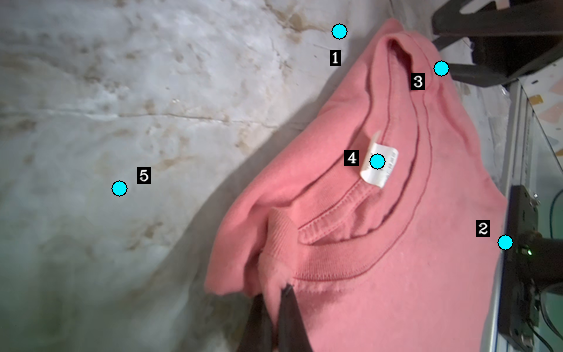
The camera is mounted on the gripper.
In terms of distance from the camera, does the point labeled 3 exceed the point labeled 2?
no
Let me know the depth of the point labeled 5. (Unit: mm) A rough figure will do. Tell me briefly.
About 83 millimeters from the camera.
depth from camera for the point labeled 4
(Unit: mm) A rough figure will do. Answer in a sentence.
The camera is 119 millimeters from the point labeled 4.
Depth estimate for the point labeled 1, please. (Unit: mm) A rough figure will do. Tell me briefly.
About 157 millimeters.
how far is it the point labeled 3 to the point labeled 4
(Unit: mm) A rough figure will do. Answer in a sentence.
That's roughly 129 millimeters.
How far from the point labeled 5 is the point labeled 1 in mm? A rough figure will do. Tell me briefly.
roughly 179 millimeters
